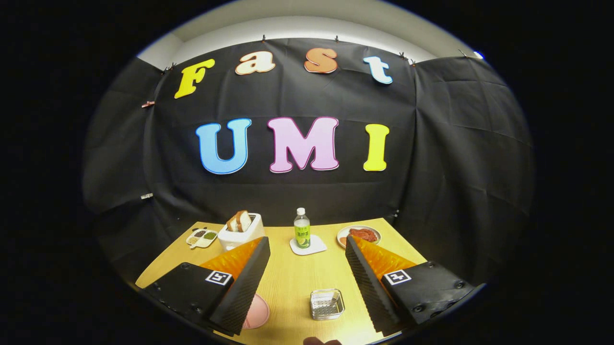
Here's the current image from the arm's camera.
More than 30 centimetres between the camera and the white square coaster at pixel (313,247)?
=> Yep
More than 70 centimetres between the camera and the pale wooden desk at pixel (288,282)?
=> Nope
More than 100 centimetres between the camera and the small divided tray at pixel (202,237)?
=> Nope
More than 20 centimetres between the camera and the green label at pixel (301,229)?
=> Yep
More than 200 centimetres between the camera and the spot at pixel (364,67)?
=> Nope
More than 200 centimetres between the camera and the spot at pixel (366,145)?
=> Nope
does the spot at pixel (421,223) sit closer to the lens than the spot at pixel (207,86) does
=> Nope
